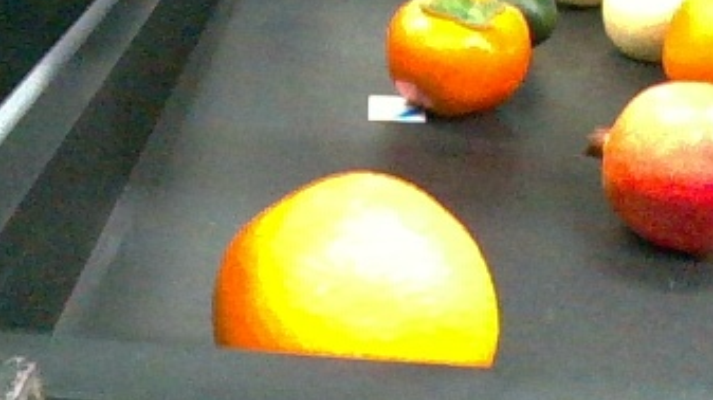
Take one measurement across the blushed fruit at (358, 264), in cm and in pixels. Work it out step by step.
True size: about 8.7 cm
Edges: (226, 255), (491, 275)
Apparent size = sqrt((491 - 226)^2 + (275 - 255)^2) = 266 px
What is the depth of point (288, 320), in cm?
24.9
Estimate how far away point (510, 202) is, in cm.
44.7
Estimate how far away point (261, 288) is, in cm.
25.9
